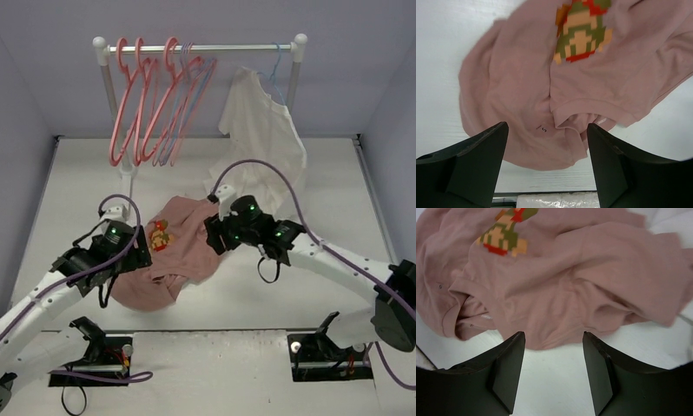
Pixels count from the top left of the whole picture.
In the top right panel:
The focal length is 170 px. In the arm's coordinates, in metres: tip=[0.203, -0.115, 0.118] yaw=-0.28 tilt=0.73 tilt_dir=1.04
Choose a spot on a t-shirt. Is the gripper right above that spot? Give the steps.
T-shirt: at (515, 78)
Going straight down, the gripper lands at: (535, 108)
Offset right in the picture ≈ -0.025 m
Offset up in the picture ≈ 0.040 m
Picture right, in the arm's axes = (cos(yaw), sin(yaw)) = (cos(-0.28), sin(-0.28)) = (0.961, -0.276)
Picture up, in the arm's axes = (-sin(yaw), cos(yaw)) = (0.276, 0.961)
Move = offset right · picture right + offset up · picture up = -0.025 · (0.961, -0.276) + 0.040 · (0.276, 0.961) = (-0.013, 0.045) m
Goal = tip + move = (0.203, -0.115) + (-0.013, 0.045) = (0.190, -0.070) m
Distance to move = √((-0.013)² + 0.045²) = 0.047 m
Lined up (within 0.02 m)? 0.047 ≥ 0.02, so no
